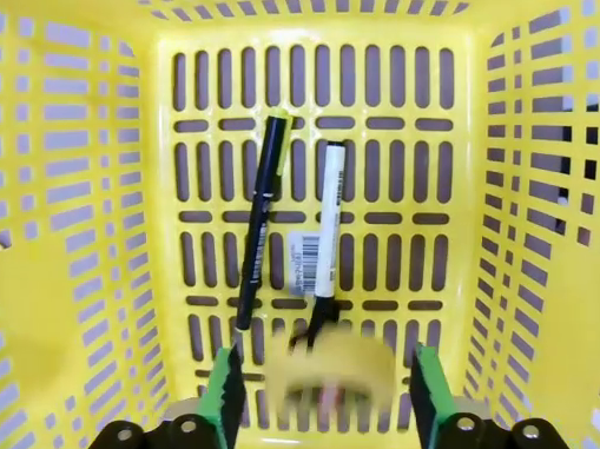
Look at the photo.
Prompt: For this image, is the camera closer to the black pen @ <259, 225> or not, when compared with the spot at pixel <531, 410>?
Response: No

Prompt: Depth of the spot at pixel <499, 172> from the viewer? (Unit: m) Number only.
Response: 0.199

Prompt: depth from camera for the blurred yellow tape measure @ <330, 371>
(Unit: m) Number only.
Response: 0.212

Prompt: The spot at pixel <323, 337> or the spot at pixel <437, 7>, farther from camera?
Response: spot at pixel <323, 337>

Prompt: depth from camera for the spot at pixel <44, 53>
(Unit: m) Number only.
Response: 0.149

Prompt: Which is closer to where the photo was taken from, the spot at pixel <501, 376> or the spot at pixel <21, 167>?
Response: spot at pixel <21, 167>

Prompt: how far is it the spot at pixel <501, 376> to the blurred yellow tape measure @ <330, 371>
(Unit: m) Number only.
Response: 0.089

